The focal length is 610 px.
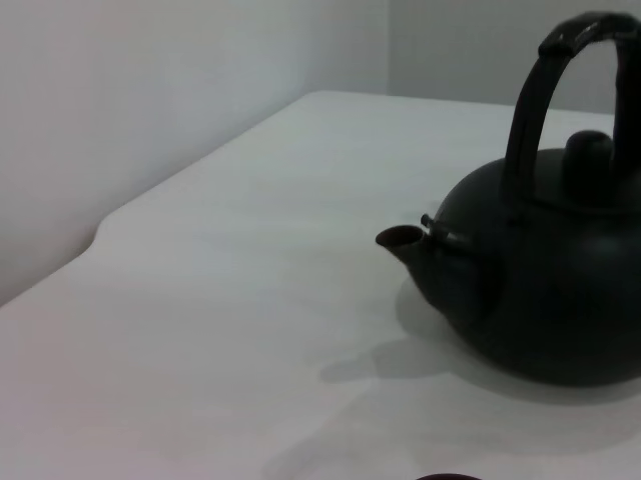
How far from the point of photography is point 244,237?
44.0cm

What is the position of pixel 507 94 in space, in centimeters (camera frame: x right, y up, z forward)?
(29.5, 22.7, 94.0)

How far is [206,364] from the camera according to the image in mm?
319

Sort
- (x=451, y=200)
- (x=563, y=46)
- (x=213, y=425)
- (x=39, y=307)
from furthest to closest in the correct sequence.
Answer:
(x=39, y=307)
(x=451, y=200)
(x=213, y=425)
(x=563, y=46)

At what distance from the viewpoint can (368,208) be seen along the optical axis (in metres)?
0.474

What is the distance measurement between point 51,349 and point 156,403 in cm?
8.0

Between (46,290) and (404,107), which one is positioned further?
(404,107)

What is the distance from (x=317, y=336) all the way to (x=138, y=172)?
255 millimetres

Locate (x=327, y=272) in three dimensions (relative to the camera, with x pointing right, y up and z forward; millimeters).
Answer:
(8, -19, 395)

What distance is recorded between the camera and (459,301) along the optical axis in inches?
10.65

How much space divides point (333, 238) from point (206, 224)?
9.8 cm

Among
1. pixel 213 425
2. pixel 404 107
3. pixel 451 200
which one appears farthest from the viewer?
pixel 404 107

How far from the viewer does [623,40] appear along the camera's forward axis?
0.275m

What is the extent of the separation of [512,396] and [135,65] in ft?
1.215

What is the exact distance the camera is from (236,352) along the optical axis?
1.070ft

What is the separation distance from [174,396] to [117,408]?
2.7 cm

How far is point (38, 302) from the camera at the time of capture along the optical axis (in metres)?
0.376

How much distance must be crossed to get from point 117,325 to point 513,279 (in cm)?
21.9

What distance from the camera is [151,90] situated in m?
0.507

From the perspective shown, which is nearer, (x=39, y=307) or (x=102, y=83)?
(x=39, y=307)

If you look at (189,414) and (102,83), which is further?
(102,83)

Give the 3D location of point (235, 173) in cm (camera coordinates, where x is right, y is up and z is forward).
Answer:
(-7.0, 6.2, 54.6)

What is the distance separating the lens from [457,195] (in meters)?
0.309
